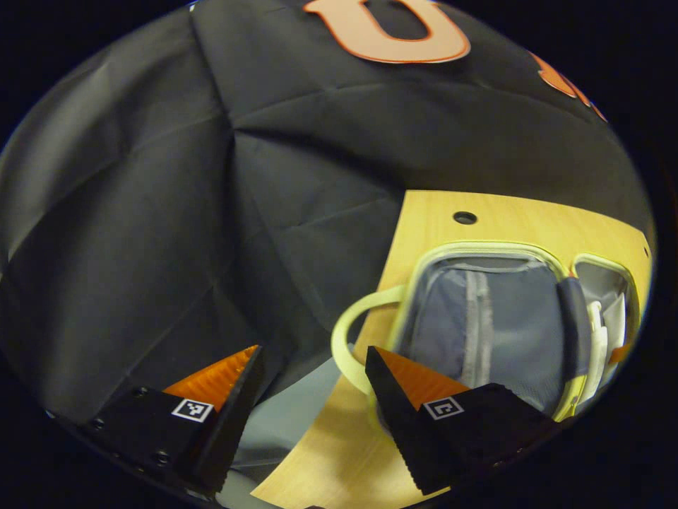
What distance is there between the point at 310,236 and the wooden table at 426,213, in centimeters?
Approximately 31.6 centimeters.

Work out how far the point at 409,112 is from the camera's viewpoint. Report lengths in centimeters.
Looks like 36.9 centimeters.

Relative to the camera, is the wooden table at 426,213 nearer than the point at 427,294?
No

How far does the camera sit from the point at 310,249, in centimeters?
Roughly 63.6 centimeters.

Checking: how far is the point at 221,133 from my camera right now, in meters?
The point at 221,133 sits about 0.433 meters away.

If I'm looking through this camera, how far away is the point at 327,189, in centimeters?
57.7 centimeters, roughly.

